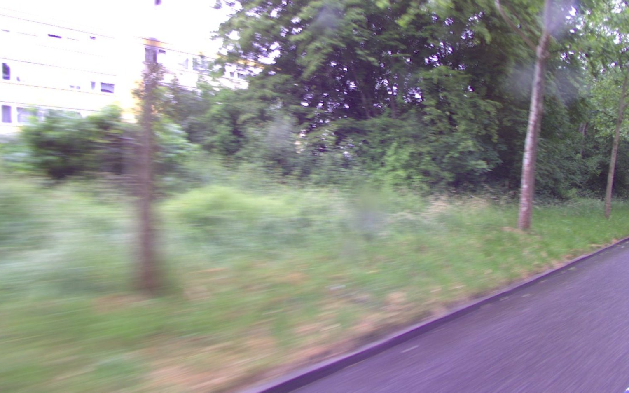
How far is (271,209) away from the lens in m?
8.27

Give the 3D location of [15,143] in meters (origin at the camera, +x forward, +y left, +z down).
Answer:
(10.86, 8.00, -1.36)

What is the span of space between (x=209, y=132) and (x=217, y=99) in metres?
2.62

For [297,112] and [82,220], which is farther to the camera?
[297,112]

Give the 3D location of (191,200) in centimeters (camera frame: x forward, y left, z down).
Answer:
(738, 222, 7)

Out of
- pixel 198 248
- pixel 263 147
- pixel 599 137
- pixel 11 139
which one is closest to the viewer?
pixel 198 248

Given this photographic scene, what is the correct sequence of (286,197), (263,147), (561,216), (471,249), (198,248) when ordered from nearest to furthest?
(198,248) → (471,249) → (286,197) → (263,147) → (561,216)

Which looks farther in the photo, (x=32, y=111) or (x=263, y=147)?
(x=263, y=147)

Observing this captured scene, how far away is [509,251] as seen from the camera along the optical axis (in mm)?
7970

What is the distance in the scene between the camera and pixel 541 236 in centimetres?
1034

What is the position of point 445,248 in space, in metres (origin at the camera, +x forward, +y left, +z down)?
(8.06, -2.56, 0.98)

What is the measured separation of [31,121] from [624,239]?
58.4ft

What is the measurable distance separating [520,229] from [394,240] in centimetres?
409

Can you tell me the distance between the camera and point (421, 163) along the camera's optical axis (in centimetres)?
1642

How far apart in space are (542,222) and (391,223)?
6.94m

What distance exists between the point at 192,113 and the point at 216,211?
1102cm

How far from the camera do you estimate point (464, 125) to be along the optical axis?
15.0m

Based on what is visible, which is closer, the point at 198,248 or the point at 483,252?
the point at 198,248

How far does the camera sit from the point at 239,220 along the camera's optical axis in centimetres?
755

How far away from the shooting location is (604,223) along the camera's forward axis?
1452 cm

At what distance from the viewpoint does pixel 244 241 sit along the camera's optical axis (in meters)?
6.74

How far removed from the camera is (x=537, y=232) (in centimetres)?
1132

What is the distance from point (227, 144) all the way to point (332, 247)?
37.1 ft
